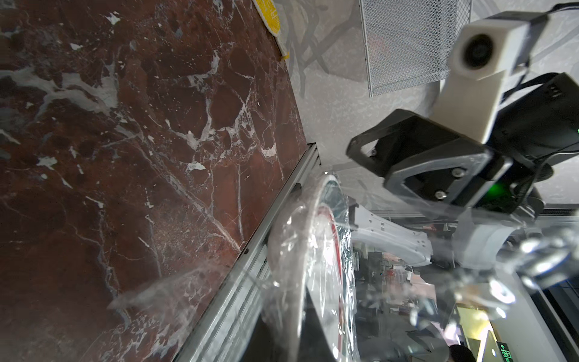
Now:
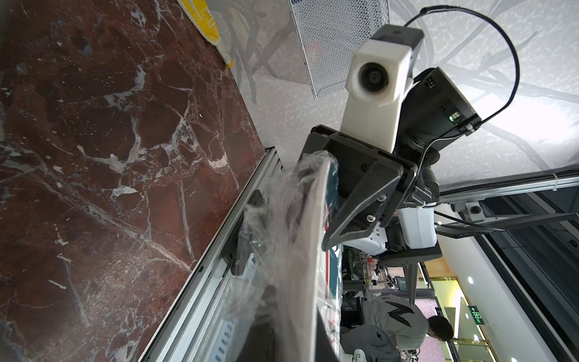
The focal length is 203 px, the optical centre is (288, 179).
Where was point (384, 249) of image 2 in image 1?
[428, 262]
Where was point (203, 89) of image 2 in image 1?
[262, 78]
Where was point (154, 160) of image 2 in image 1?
[220, 141]
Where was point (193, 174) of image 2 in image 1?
[248, 160]
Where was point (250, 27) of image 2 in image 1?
[309, 20]
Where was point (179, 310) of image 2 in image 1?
[228, 286]
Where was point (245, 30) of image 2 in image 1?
[304, 23]
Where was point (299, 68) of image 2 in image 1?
[353, 65]
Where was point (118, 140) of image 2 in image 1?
[195, 118]
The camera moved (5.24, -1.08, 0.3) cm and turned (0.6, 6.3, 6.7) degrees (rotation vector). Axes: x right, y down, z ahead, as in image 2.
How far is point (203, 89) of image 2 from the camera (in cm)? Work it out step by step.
Same point in image 1: (262, 78)
Lens distortion: small, but non-square pixels can throw off triangulation
Depth ≈ 42.6 cm
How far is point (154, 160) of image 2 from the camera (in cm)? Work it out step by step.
Same point in image 1: (220, 141)
Lens distortion: small
Without the rotation = (220, 141) rotated by (-0.6, -6.3, -6.7) degrees = (190, 151)
Shift in x = 190 - 154 = 36 px
Pixels from centre = 190 - 288 = -98 px
Depth = (focal length * move right - pixels from centre * move ahead) / shift = (203 * 5.24 - (-98) * 0.3) / 36 = (1063.72 - (-29.4)) / 36 = 1093.12 / 36 = 30.4 cm
